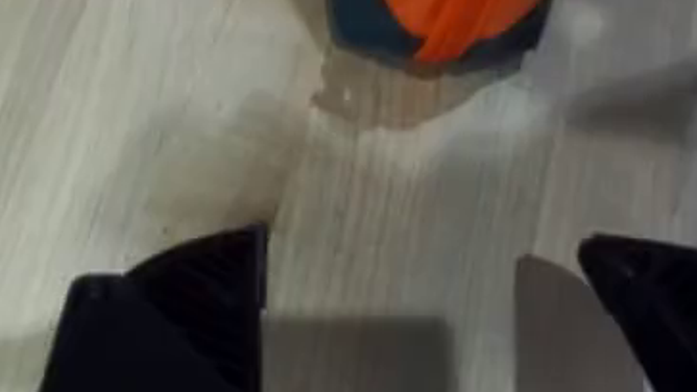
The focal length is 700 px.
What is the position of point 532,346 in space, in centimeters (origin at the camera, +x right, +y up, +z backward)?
(6.3, -5.2, -24.9)

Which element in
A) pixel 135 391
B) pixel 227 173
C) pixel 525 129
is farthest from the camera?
pixel 525 129

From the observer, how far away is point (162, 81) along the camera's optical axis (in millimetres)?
251

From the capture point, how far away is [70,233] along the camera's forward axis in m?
0.231

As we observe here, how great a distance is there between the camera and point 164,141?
245 mm

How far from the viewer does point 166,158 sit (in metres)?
0.244

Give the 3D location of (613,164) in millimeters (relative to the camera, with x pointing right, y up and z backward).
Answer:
(97, 12, -273)

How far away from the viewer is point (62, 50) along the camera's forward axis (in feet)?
0.813

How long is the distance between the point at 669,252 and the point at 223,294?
11.8 centimetres

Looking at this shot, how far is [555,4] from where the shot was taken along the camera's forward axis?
289 mm

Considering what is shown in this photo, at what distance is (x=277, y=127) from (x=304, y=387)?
0.092 meters

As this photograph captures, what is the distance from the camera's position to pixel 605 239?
20.4cm

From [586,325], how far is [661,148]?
2.98 inches

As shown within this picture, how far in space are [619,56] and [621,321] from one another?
0.132m

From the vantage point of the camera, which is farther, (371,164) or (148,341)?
(371,164)

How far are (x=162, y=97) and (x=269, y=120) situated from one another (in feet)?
0.132

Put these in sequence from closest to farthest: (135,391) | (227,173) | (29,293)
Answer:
(135,391)
(29,293)
(227,173)

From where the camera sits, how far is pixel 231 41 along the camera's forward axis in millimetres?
260

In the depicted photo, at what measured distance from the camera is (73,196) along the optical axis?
23.4cm

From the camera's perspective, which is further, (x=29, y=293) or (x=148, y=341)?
(x=29, y=293)

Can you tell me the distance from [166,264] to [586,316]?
156 millimetres

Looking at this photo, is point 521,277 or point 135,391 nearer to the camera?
point 135,391

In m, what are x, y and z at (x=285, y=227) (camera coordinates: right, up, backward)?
(-0.022, -0.011, -0.244)
